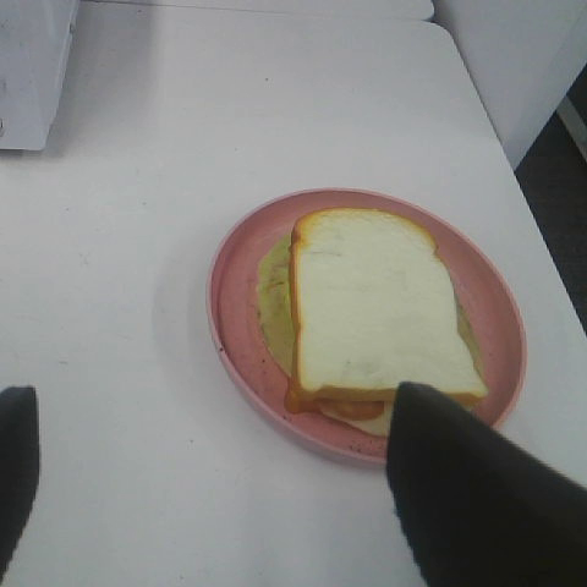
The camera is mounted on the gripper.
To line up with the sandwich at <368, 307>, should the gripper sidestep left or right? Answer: right
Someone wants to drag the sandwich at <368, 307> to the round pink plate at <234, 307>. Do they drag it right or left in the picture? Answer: left
